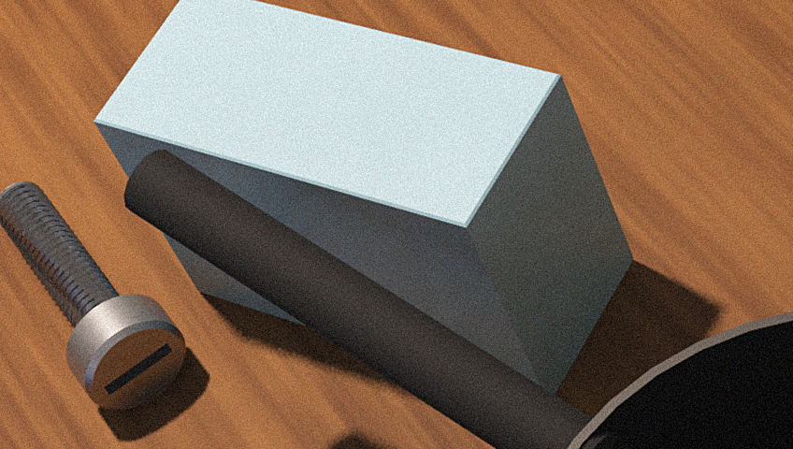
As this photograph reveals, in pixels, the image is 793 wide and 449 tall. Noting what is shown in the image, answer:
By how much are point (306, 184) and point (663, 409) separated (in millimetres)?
142

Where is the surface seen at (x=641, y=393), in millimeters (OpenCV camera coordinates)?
(68, 47, 726)

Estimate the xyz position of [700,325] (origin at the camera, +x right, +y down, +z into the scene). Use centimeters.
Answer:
(9.9, 3.3, 84.9)

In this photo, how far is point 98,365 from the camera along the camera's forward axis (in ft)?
2.87

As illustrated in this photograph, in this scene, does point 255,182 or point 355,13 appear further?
point 355,13

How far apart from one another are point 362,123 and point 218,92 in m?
0.06

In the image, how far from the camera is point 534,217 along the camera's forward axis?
810mm

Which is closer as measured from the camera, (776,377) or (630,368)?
(776,377)

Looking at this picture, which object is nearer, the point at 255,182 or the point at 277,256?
the point at 277,256

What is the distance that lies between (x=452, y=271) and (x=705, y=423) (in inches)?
3.98

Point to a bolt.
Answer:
[108, 325]

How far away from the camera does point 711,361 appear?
73.1cm

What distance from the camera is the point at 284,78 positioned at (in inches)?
32.95

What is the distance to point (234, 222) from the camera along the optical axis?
0.78 metres

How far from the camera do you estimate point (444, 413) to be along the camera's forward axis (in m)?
0.74

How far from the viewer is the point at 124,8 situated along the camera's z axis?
102.7 cm

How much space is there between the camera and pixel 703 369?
73.2cm

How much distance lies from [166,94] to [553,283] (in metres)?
0.14
